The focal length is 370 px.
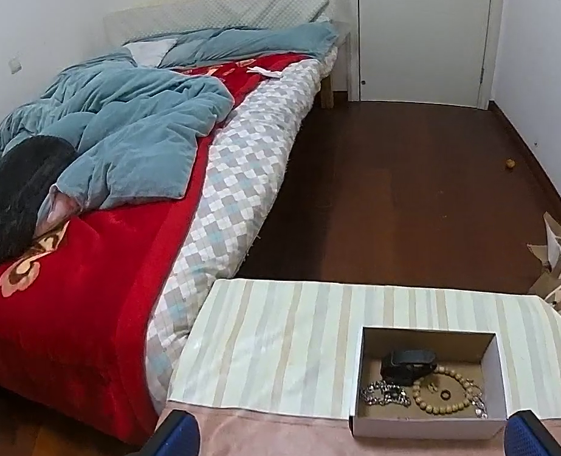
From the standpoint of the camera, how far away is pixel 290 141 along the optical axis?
1.06 meters

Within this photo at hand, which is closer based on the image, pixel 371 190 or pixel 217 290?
pixel 217 290

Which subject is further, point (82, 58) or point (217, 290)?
point (82, 58)

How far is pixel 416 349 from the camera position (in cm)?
42.7

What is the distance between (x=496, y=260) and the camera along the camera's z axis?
1125 millimetres

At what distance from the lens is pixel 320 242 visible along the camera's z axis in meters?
1.29

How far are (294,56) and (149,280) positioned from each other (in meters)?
1.34

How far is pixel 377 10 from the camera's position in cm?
188.6

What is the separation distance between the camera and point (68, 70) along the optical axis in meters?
1.38

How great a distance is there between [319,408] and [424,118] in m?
2.01

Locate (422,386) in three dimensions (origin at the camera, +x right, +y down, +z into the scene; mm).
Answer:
(177, 198, 413)

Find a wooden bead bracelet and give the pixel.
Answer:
[443,408]

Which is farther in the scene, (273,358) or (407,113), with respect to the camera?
(407,113)

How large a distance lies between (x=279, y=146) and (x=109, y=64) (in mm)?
946

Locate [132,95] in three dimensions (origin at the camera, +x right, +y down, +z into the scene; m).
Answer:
(-0.456, -0.414, 1.022)

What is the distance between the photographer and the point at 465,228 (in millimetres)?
1266

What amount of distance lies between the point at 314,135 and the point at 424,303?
1563 millimetres

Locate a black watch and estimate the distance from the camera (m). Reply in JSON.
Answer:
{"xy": [409, 362], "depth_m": 0.394}

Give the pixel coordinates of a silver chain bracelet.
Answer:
[382,393]

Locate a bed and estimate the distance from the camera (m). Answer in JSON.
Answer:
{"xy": [92, 231], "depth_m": 0.708}

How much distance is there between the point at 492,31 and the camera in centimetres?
176.9
